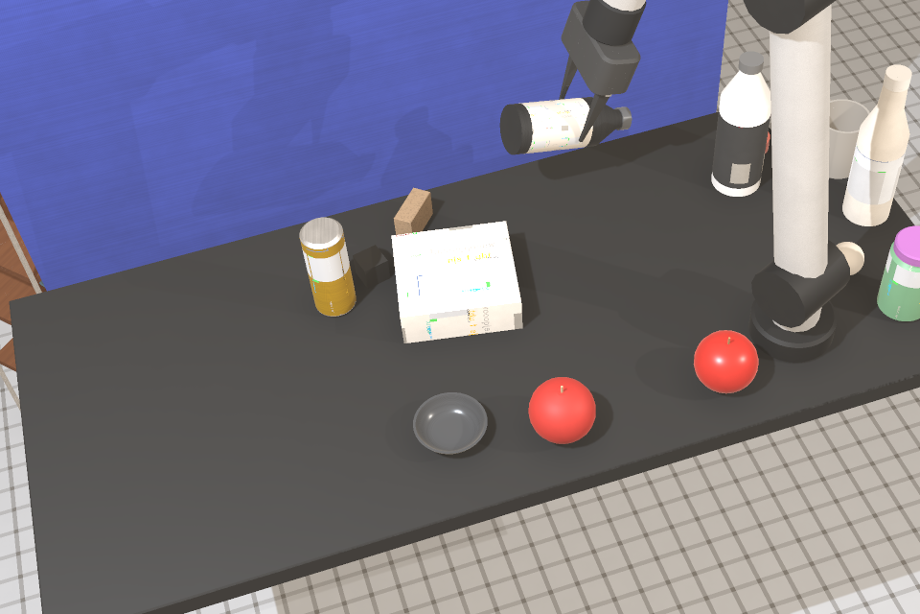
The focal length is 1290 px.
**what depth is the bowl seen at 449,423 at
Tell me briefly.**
Approximately 5.0 ft.

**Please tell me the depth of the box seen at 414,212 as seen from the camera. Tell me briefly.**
About 5.6 ft.

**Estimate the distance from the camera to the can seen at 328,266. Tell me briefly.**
Approximately 5.2 ft.

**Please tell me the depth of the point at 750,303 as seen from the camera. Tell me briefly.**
The depth is 5.3 ft.

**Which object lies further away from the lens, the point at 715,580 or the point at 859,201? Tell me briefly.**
The more distant is the point at 715,580.

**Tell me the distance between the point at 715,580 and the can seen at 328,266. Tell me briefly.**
Approximately 3.7 ft.

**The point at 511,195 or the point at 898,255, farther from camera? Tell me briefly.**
Probably the point at 511,195.

